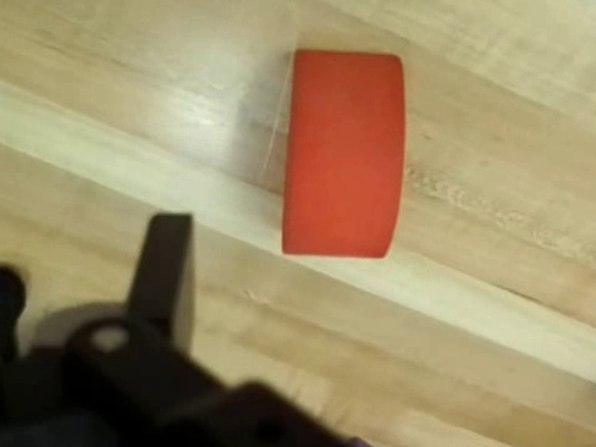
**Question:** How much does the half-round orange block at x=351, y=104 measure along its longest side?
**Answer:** About 6.7cm.

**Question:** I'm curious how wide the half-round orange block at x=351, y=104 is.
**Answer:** About 3.6cm.

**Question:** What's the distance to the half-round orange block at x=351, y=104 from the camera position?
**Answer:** About 28.5cm.

